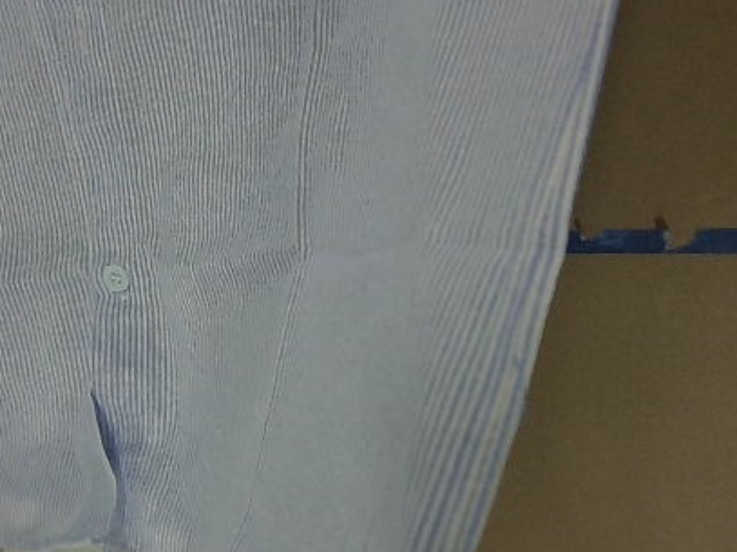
Which would the camera see as farther away: point (6, 20) or point (699, 161)? -> point (6, 20)
In the actual world, point (187, 37) is how far from point (6, 20), in millimeters? Number only. -> 92
Depth to point (679, 409), please. I need it in millimeters. Number only. -> 346
